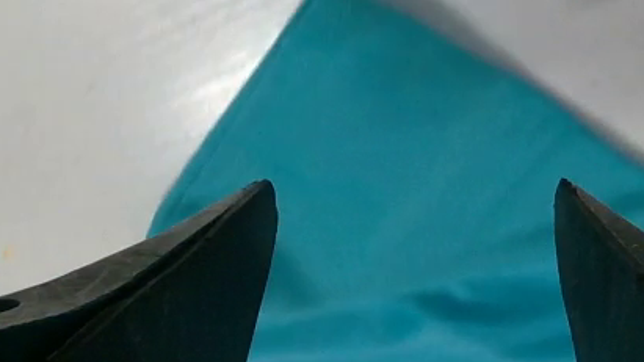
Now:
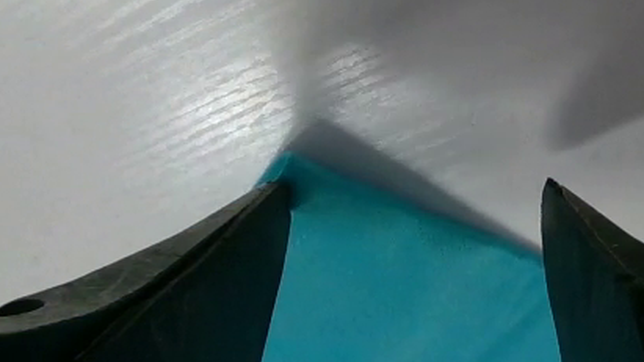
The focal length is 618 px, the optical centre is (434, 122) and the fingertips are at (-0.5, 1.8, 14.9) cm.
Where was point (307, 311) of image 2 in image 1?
[334, 145]
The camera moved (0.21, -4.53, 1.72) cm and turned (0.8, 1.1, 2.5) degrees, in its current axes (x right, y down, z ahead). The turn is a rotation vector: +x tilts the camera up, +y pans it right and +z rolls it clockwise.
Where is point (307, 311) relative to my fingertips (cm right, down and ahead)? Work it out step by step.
In image 1: (334, 145)
Lens distortion: small
Corrected for the turn = (334, 145) rotated by (-0.8, -1.1, -2.5) degrees = (323, 158)
Disparity in y = 158 − 311 = -153 px
Pixels from centre = 158 − 122 = 36 px
Depth = (focal length × move down − pixels from centre × move ahead) ÷ disparity = (618 × (-4.53) − 36 × 1.72) ÷ (-153) = (-2799.54 − 61.92) ÷ (-153) = -2861.46 ÷ (-153) = 18.7 cm
Right of the camera = (x − centre x) × depth ÷ focal length = (307 − 434) × 18.7 ÷ 618 = -3.8 cm
Down from the camera = (y − centre y) × depth ÷ focal length = (311 − 122) × 18.7 ÷ 618 = 5.7 cm
Offset = (right, down, depth) − fingertips = (-3.8, 5.7, 18.7) − (-0.5, 1.8, 14.9) = (-3.3, 3.9, 3.8) cm
Between the fingers? no
